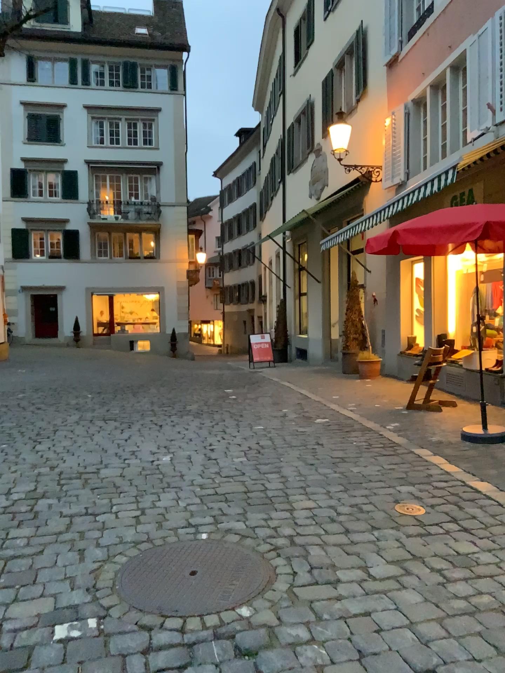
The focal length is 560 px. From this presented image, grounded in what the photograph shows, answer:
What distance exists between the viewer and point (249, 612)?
2.34 metres

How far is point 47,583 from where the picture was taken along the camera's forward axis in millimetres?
2596

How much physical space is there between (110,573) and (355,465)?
232cm

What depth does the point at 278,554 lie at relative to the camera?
2.86 m

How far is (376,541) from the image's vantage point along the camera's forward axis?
304cm

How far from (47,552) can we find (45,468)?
5.07 feet

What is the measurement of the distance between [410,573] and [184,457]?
239 centimetres

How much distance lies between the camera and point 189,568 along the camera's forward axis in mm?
2719

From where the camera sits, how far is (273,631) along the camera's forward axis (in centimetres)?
222

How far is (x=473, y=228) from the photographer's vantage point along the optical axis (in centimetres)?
448

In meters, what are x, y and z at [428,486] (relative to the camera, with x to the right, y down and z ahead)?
(1.25, 1.11, 3.94)

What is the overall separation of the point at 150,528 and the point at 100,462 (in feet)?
4.74

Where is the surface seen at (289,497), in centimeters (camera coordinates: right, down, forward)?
(25, 112, 372)

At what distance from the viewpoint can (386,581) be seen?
262cm

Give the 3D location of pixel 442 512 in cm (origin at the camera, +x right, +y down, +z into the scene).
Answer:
(118, 114, 346)

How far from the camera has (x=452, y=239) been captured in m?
4.68
